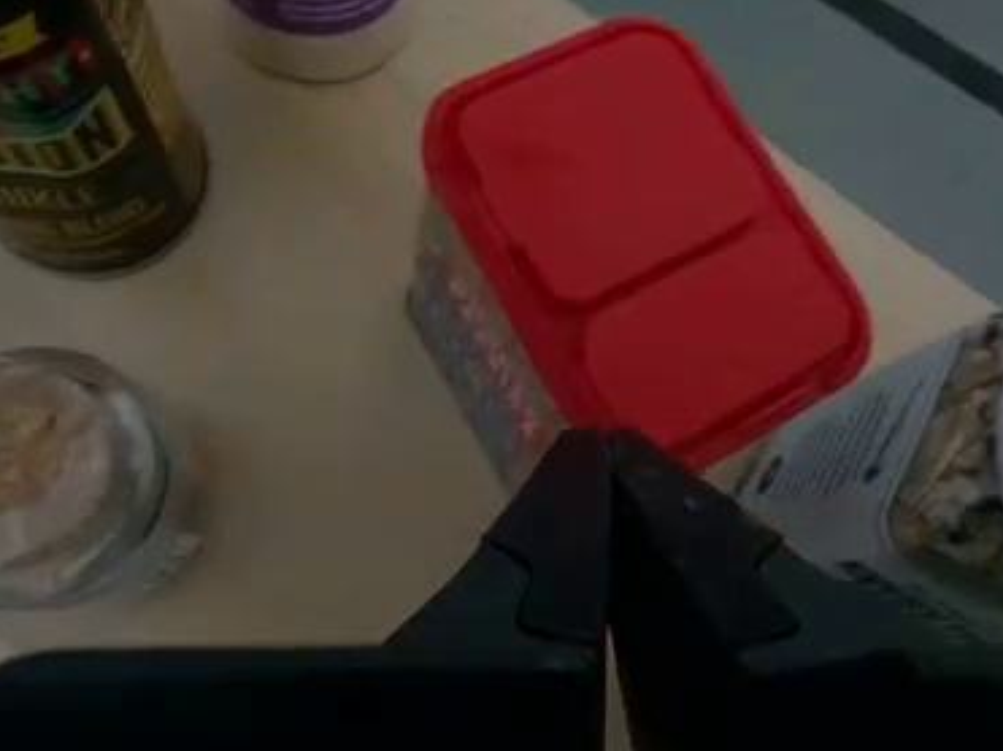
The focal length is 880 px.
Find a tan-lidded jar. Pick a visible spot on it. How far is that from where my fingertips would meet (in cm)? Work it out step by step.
Where the fingertips would meet: pixel (603, 464), depth: about 10.9 cm
Tan-lidded jar: pixel (39, 495), depth: about 12.0 cm
Ahead = object depth - fingertip depth = 12.0 - 10.9 = 1.1 cm
Right of the fingertips: about -7.7 cm
Down from the fingertips: about 0.7 cm
Straight-line distance = sqrt(ahead^2 + right^2 + down^2) = sqrt(1.1^2 + (-7.7)^2 + 0.7^2) = 7.8 cm
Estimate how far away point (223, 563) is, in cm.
17.6
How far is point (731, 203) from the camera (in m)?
0.127
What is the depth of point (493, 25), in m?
0.222
